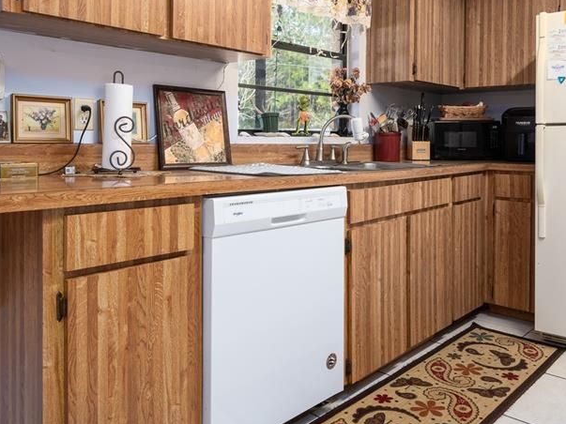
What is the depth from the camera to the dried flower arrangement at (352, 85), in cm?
306.6
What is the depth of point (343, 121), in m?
3.215
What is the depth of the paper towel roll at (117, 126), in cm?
179.6
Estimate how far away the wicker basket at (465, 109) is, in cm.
343.9
